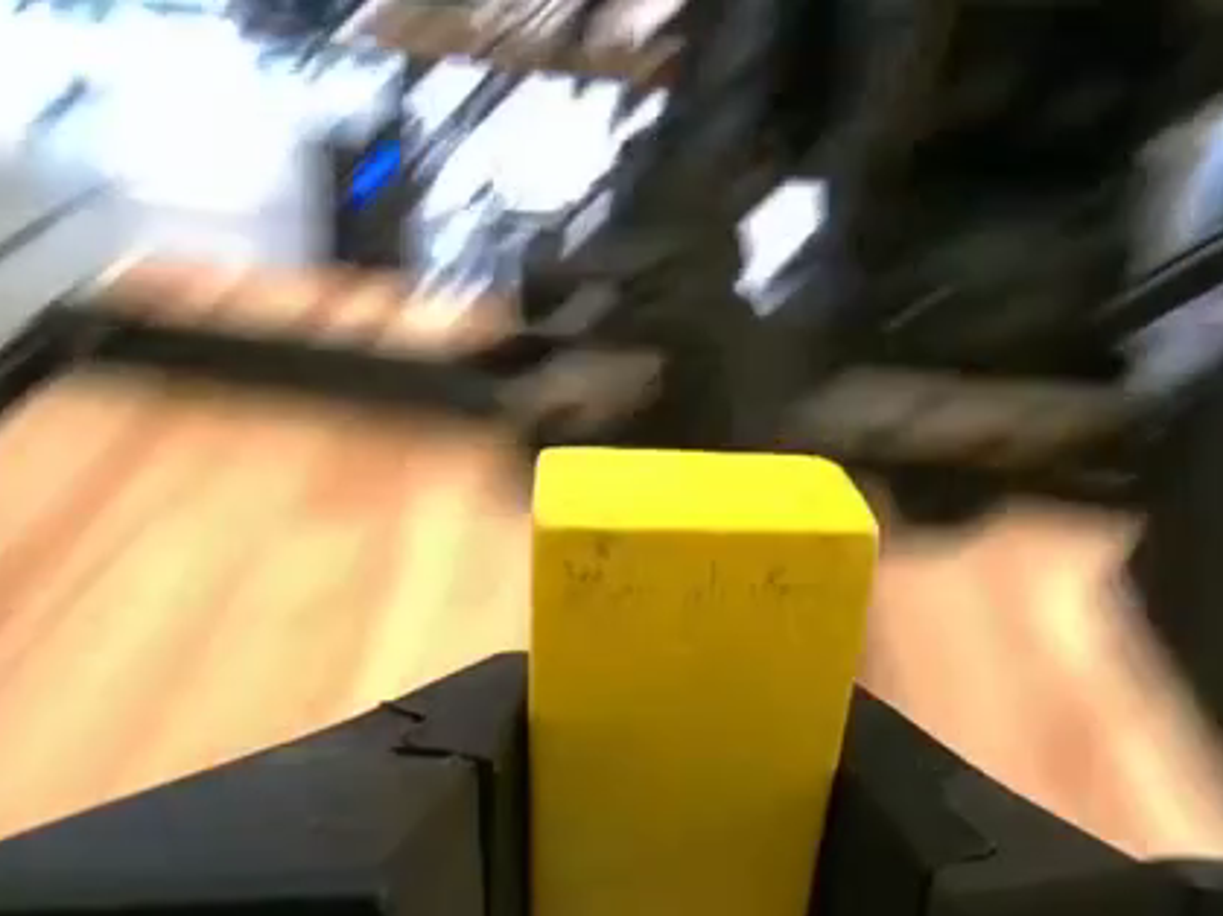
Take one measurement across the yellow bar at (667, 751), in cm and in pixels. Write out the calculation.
True size ≈ 2.5 cm
Edge pixels: (531, 748), (835, 756)
Size in pixels = sqrt((835 - 531)^2 + (756 - 748)^2) = 304 px
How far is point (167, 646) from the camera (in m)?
0.406
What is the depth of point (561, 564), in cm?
7.0
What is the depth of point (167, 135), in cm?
349.4
